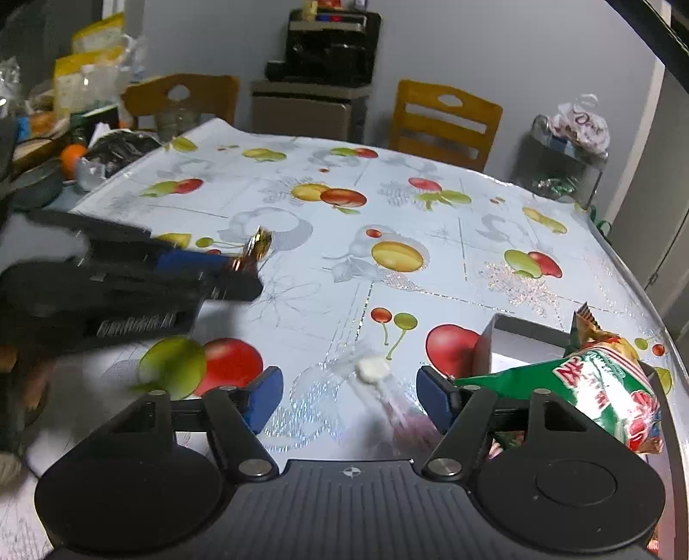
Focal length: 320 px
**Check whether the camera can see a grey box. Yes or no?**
yes

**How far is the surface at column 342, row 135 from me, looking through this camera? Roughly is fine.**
approximately 106 centimetres

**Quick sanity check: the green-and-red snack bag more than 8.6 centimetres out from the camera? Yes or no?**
yes

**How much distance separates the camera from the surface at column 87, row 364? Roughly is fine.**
approximately 18 centimetres

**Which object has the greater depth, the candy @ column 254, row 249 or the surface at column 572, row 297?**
the surface at column 572, row 297

